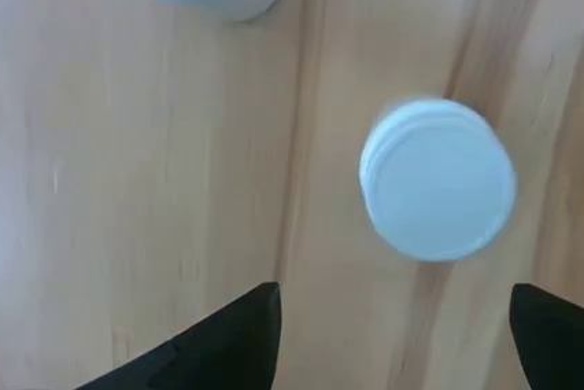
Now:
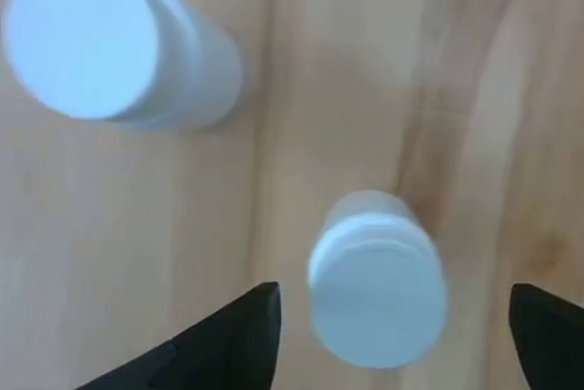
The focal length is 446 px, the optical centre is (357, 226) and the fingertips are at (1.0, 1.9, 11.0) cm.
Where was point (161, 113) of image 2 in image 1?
out of view
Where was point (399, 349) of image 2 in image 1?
[457, 241]
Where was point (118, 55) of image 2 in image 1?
out of view
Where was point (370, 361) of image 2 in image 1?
[420, 252]
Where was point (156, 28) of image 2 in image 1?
out of view
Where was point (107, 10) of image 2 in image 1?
out of view
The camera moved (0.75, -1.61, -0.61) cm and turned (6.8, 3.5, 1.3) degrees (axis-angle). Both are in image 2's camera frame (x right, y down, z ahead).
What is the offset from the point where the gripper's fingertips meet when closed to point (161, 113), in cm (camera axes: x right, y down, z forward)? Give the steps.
Match in image 1: out of view, so can't triangulate
Depth ~ 12.8 cm
Right of the camera = (x - centre x) * depth / focal length = (161 - 357) * 12.8 / 446 = -5.6 cm
Down from the camera = (y - centre y) * depth / focal length = (113 - 226) * 12.8 / 446 = -3.2 cm
From the fingertips = (right, down, depth) - fingertips = (-5.6, -3.2, 12.8) - (1.0, 1.9, 11.0) = (-6.6, -5.1, 1.8) cm
Between the fingers? no
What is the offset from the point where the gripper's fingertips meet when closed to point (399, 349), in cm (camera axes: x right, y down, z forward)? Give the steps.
Match in image 1: (457, 241)
Lens distortion: small
With the camera's turn undone = (457, 241) rotated by (-6.8, -3.5, -1.3) degrees = (431, 292)
Parallax in y = 292 - 349 = -57 px
Pixels from centre = 292 - 226 = 66 px
Depth = (focal length * move down - pixels from centre * move ahead) / parallax = (446 * (-1.61) - 66 * (-0.61)) / (-57) = (-718.06 - (-40.26)) / (-57) = -677.8 / (-57) = 11.9 cm
Right of the camera = (x - centre x) * depth / focal length = (399 - 357) * 11.9 / 446 = 1.1 cm
Down from the camera = (y - centre y) * depth / focal length = (349 - 226) * 11.9 / 446 = 3.3 cm
From the fingertips = (right, down, depth) - fingertips = (1.1, 3.3, 11.9) - (1.0, 1.9, 11.0) = (0.1, 1.4, 0.9) cm
Between the fingers? maybe
